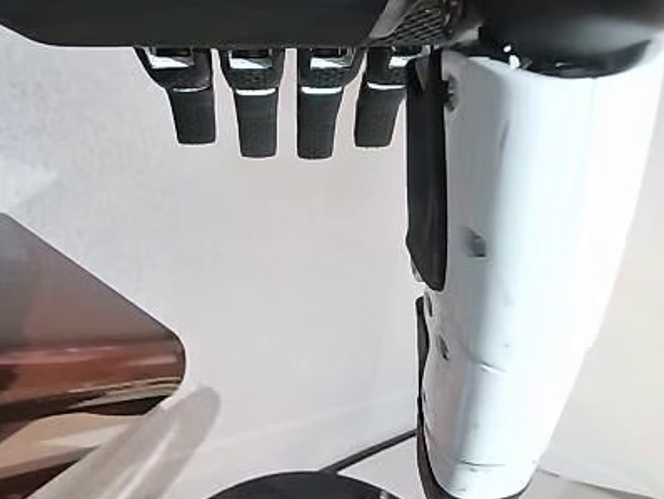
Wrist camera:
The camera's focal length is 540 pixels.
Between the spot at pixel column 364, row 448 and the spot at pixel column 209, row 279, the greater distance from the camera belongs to the spot at pixel column 364, row 448.
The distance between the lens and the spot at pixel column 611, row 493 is 4.5 ft.
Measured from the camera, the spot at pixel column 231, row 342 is 3.2 ft away.
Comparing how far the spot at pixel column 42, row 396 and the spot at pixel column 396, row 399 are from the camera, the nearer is the spot at pixel column 42, row 396.
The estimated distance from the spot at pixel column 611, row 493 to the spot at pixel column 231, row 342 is 3.3 ft.
